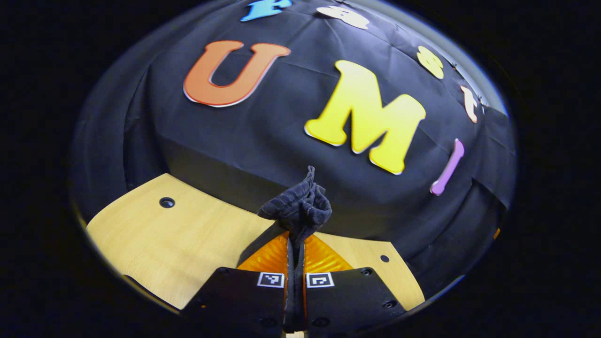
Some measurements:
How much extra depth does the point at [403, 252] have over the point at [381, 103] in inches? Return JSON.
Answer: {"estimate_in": 9.2}
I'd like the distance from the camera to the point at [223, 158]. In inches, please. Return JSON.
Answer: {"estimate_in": 14.7}
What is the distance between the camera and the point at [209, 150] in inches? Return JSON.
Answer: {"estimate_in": 14.4}
